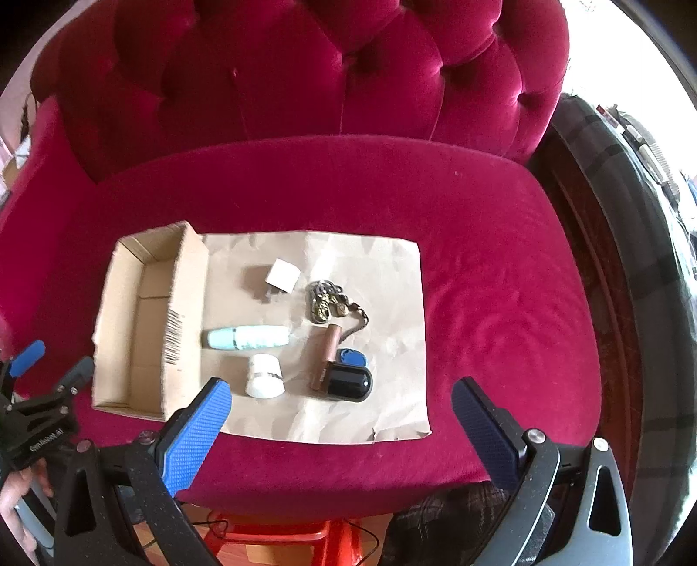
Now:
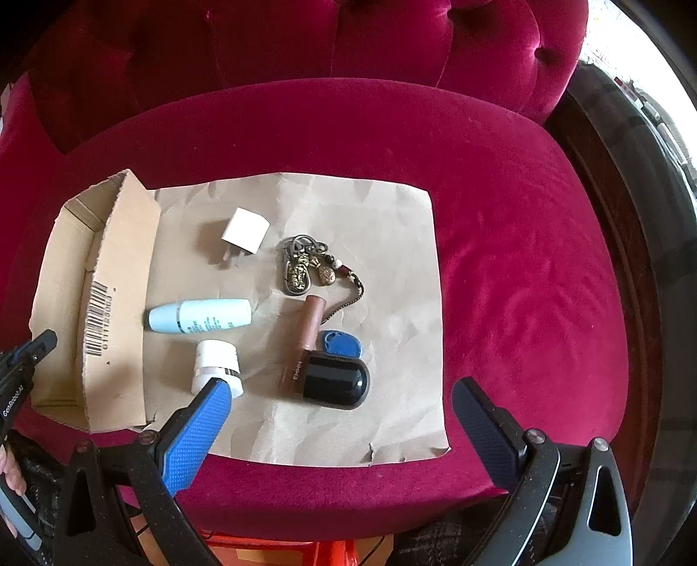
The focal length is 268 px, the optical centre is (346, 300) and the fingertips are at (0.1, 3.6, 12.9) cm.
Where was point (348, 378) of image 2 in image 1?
[357, 380]
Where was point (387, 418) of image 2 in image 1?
[385, 409]
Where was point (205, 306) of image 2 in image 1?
[255, 330]
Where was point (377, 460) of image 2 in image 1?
[378, 439]
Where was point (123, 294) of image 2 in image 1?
[188, 320]
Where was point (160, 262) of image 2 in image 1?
[212, 295]
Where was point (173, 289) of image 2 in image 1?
[225, 316]
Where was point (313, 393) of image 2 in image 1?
[334, 391]
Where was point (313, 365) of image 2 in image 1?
[334, 371]
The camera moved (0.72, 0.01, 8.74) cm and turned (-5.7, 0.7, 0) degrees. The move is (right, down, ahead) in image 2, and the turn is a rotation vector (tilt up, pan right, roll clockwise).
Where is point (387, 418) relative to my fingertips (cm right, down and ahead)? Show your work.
In image 1: (385, 409)
Lens distortion: small
With the camera's turn undone = (385, 409) rotated by (5.7, -0.7, 0) degrees = (380, 379)
Disparity in y = 379 - 418 = -39 px
Pixels from centre = 379 - 300 = 79 px
Depth = (focal length · move down - pixels from centre · move ahead) / disparity = (268 · 0.01 - 79 · 8.74) / (-39) = (2.68 - 690.46) / (-39) = -687.78 / (-39) = 17.6 cm
Right of the camera ≈ 2.9 cm
Down from the camera ≈ 8.4 cm
From the fingertips = (right, down, depth) - fingertips = (2.9, 8.4, 17.6) - (0.1, 3.6, 12.9) = (2.8, 4.8, 4.7) cm
Is that point where the fingertips would close? no
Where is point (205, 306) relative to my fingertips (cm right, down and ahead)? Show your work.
In image 1: (255, 330)
Lens distortion: too large to triangulate
Depth ≈ 18.1 cm
Right of the camera ≈ -10.6 cm
Down from the camera ≈ 0.5 cm
From the fingertips = (right, down, depth) - fingertips = (-10.6, 0.5, 18.1) - (0.1, 3.6, 12.9) = (-10.7, -3.1, 5.2) cm
Is that point where the fingertips would close? no
